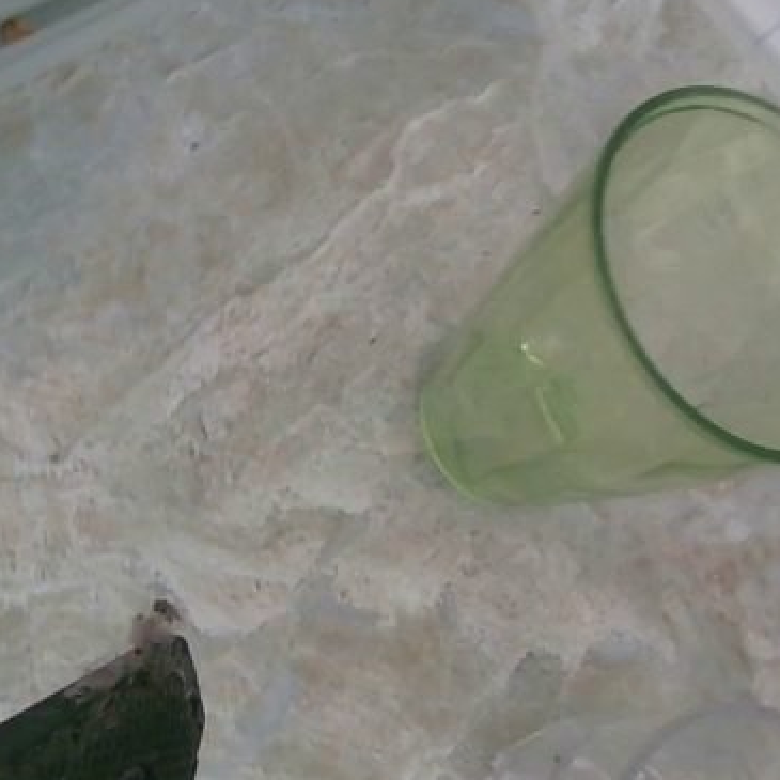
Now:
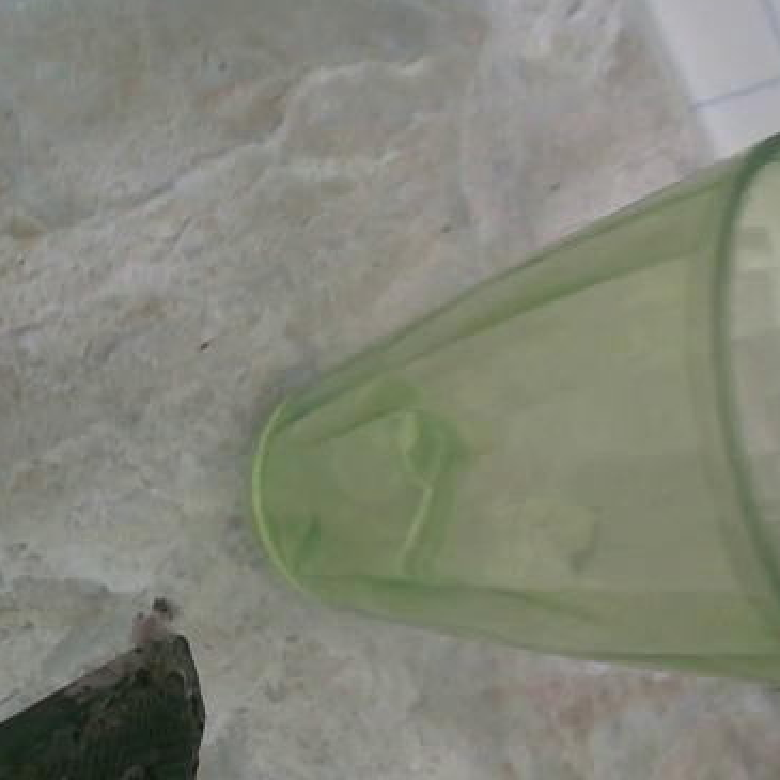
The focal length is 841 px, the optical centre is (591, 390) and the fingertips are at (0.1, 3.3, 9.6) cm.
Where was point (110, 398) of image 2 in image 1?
[319, 387]
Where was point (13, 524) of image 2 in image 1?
[280, 476]
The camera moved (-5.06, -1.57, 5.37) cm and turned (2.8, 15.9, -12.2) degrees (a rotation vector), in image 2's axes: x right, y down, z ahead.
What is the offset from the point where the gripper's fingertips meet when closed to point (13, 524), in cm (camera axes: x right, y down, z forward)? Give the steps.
Match in image 1: (280, 476)
Lens distortion: small
Corrected for the turn = (280, 476) rotated by (-2.8, -15.9, 12.2) degrees = (-44, 428)
Disparity in y = 428 - 524 = -96 px
Pixels from centre = 428 - 390 = 38 px
Depth = (focal length * move down - pixels from centre * move ahead) / disparity = (841 * (-1.57) - 38 * 5.37) / (-96) = (-1320.37 - 204.06) / (-96) = -1524.43 / (-96) = 15.9 cm
Right of the camera = (x - centre x) * depth / focal length = (13 - 591) * 15.9 / 841 = -10.9 cm
Down from the camera = (y - centre y) * depth / focal length = (524 - 390) * 15.9 / 841 = 2.5 cm
From the fingertips = (right, down, depth) - fingertips = (-10.9, 2.5, 15.9) - (0.1, 3.3, 9.6) = (-11.0, -0.8, 6.3) cm
Would the fingertips close on that exact spot? no
